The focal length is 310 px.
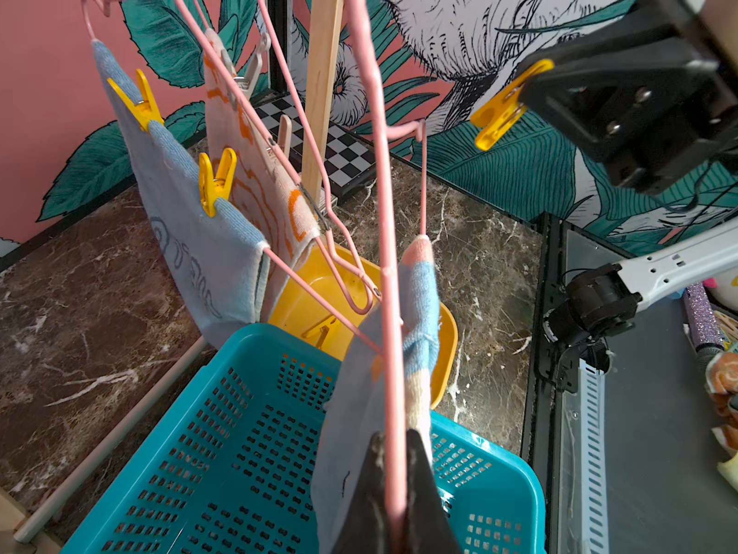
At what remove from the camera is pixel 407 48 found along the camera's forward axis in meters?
0.632

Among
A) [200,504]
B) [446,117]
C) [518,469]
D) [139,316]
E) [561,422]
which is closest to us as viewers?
[518,469]

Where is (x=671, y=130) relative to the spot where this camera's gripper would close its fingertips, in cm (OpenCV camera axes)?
(16.1, -12.4, 6.2)

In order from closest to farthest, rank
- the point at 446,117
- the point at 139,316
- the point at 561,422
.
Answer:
the point at 139,316, the point at 561,422, the point at 446,117

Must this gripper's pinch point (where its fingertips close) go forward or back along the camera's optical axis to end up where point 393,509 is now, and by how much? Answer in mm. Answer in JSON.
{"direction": "back", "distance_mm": 30}

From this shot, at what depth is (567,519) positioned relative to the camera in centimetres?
39.6

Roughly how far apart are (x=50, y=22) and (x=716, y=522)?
1.083m

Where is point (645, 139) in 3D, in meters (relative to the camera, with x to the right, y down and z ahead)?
(0.165, -0.077, 0.172)

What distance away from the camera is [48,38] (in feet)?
1.290

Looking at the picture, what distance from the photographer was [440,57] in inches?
24.21

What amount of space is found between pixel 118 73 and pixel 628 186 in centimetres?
38.7

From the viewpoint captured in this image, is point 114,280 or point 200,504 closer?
point 200,504

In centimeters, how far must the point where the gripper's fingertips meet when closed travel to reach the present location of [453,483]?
35.0

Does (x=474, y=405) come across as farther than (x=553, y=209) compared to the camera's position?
No

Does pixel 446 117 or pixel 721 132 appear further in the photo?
pixel 446 117

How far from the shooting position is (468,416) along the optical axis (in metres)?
0.443

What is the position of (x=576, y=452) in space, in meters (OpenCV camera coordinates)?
(0.308, 0.242, 0.444)

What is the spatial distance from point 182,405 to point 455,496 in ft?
1.060

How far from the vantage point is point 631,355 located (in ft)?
1.823

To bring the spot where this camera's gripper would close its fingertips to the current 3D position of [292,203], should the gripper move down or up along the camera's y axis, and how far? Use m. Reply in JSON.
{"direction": "up", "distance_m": 0.105}

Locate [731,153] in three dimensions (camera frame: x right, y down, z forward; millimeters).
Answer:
(225, -72, 175)

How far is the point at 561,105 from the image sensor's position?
0.174 meters

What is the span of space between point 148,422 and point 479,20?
767mm

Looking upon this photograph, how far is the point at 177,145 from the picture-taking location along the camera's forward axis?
0.264 m

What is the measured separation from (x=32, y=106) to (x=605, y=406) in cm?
90.6

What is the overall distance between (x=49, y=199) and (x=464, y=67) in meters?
0.724

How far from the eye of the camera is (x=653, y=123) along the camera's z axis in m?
0.165
